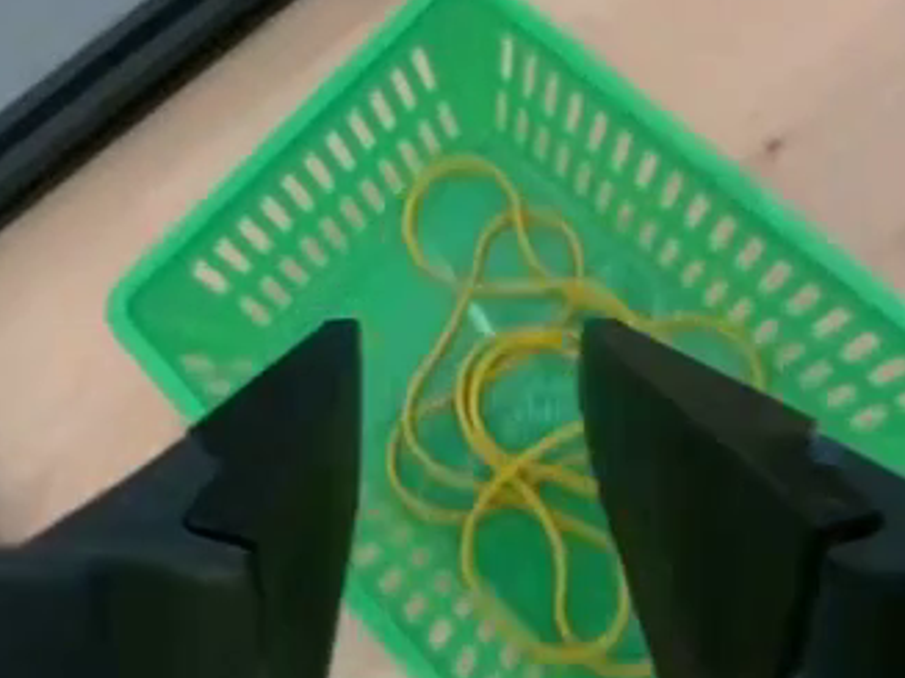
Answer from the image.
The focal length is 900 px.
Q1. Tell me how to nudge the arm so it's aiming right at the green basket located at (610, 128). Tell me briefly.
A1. 0.037 meters right and 0.007 meters up, roughly.

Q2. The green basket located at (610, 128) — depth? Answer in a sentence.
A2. I'd say 0.194 meters.

